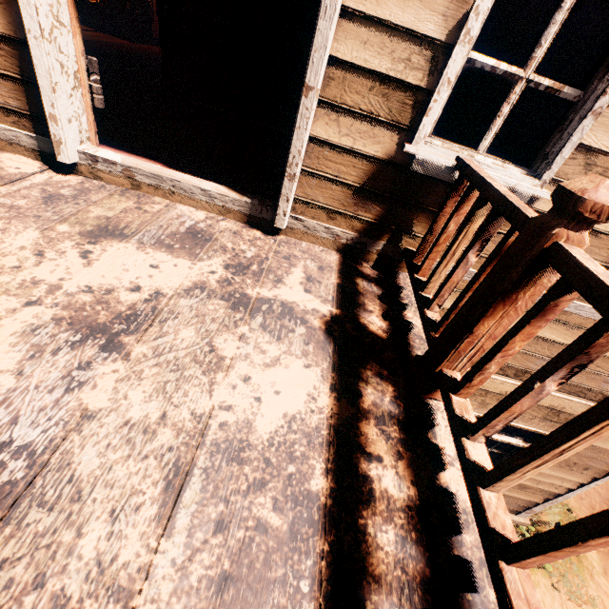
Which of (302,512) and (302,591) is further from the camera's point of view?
(302,512)

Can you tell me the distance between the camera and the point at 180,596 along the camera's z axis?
83 centimetres

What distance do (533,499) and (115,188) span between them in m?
6.95

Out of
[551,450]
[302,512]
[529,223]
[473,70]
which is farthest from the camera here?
[473,70]

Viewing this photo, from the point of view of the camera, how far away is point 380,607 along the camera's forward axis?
0.92 meters

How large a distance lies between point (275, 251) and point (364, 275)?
0.71 metres

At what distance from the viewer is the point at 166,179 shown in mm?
2330

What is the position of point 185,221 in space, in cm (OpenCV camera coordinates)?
(-89, -62, 227)

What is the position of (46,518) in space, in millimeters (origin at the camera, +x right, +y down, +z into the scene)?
(-742, 613, 874)

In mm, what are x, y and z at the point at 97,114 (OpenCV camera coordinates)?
(-2159, -1980, 3176)

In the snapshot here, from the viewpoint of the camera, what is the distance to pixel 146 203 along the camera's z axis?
2.31 m

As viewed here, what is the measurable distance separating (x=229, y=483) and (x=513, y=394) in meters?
1.02

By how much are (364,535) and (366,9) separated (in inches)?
96.4

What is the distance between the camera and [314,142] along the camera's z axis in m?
2.07

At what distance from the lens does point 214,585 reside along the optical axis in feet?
2.83

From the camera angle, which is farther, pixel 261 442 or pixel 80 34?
pixel 80 34

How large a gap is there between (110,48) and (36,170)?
6.40 metres

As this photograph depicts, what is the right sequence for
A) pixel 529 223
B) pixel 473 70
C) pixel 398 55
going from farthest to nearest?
pixel 473 70 > pixel 398 55 > pixel 529 223

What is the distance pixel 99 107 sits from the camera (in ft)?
7.37

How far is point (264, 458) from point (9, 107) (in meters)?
2.93

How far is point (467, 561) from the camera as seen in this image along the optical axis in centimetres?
108

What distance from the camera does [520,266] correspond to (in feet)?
3.66

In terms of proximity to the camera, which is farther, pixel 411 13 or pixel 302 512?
pixel 411 13
